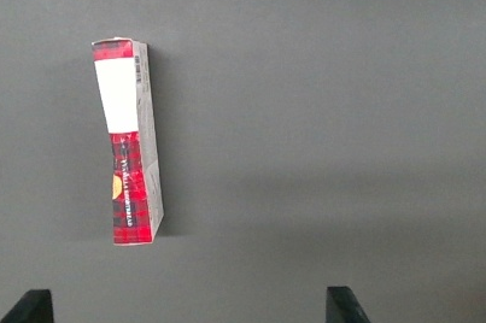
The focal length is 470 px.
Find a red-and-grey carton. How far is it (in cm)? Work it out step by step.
Pixel: (130, 142)
Endpoints: (118, 37), (142, 244)
Span in pixels = √((142 − 118)² + (244 − 37)²) = 208 px
Actual span ≈ 21.2 cm
Distance = focal length × actual span ÷ span in pixels = 470 × 21.2 ÷ 208 = 47.9 cm
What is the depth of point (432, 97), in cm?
53.1
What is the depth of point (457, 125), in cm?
53.7
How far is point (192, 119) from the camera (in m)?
0.536
